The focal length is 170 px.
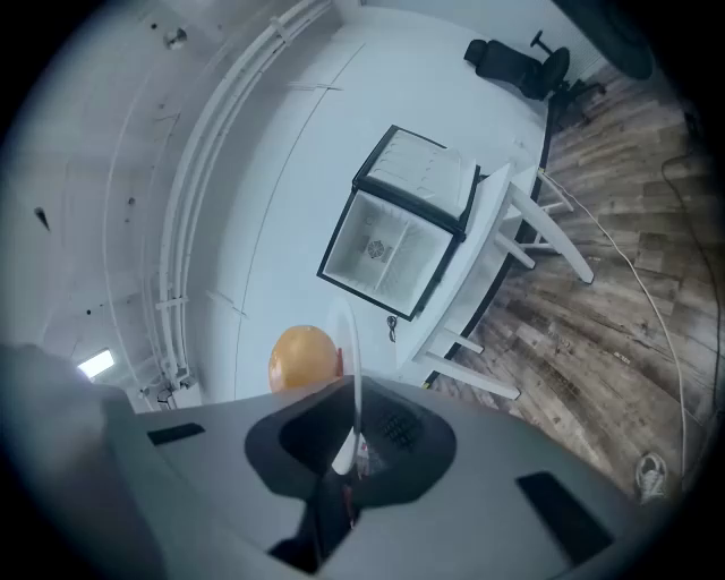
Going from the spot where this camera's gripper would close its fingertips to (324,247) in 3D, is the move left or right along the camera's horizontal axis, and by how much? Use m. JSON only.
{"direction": "left", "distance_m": 0.271}

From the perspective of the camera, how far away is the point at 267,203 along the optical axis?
138.3 centimetres

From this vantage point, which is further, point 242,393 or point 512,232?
point 242,393

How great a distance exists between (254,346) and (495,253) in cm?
258.3

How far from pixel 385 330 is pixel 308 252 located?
943 mm

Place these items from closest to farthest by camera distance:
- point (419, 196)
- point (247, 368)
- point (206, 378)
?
point (419, 196), point (247, 368), point (206, 378)

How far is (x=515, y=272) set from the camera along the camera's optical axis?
103.5 centimetres

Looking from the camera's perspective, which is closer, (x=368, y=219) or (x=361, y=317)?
(x=368, y=219)

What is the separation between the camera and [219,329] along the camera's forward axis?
5.980 feet

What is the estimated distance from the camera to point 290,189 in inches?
52.24

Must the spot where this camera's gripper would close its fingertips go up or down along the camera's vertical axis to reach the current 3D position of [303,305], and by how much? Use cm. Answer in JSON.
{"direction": "down", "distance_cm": 8.0}

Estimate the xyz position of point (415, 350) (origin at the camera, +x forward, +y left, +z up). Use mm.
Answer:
(624, -223, -230)

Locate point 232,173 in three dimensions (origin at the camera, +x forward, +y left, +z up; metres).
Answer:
(1.354, 1.311, 1.235)

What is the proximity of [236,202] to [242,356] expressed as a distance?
180.2cm

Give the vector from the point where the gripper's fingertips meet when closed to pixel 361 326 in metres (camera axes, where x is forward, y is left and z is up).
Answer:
(1.337, -0.044, -0.252)

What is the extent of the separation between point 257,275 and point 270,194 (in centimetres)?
79.4

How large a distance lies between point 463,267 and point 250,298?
1864 millimetres

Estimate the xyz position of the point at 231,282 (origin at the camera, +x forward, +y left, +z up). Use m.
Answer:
(1.634, 1.380, 0.094)

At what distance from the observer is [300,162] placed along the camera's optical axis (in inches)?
49.39

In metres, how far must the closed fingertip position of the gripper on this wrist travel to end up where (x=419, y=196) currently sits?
0.645

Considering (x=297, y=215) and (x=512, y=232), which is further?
(x=297, y=215)

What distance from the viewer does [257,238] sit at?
4.841 ft

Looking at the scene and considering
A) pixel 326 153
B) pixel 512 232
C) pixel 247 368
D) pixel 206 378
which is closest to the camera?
pixel 512 232

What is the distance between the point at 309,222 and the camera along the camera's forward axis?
4.513 feet

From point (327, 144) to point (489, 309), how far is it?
193.3cm

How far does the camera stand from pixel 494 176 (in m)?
0.486

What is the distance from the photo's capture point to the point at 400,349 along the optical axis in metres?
0.748
